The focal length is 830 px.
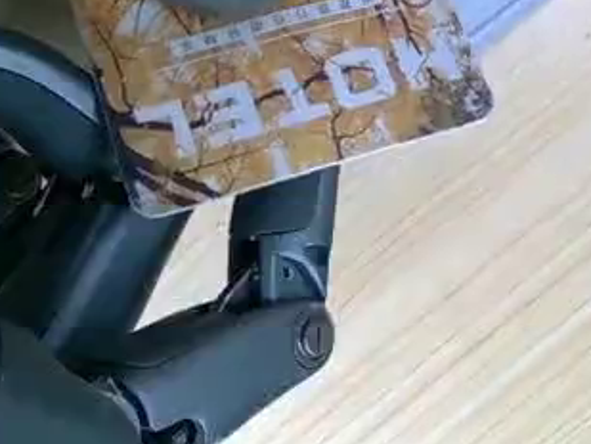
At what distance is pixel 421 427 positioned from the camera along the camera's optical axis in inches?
9.42

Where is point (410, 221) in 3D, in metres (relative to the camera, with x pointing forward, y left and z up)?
(0.200, -0.027, 0.001)

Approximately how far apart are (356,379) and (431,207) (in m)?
0.052

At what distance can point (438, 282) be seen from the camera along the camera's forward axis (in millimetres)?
213

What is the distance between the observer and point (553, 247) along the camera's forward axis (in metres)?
0.219

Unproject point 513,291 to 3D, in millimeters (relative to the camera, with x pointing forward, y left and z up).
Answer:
(222, -57, -18)

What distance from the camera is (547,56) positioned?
0.619ft

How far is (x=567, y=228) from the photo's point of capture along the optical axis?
217 mm

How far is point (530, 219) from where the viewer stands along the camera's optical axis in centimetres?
21.1

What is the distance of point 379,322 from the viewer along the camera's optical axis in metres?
0.214

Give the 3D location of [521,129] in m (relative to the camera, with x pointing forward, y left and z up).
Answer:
(0.196, -0.053, 0.022)

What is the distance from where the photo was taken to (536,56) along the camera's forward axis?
0.616ft

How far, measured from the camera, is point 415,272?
0.209m

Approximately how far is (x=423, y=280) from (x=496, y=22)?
0.068 meters

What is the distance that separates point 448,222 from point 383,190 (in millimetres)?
22
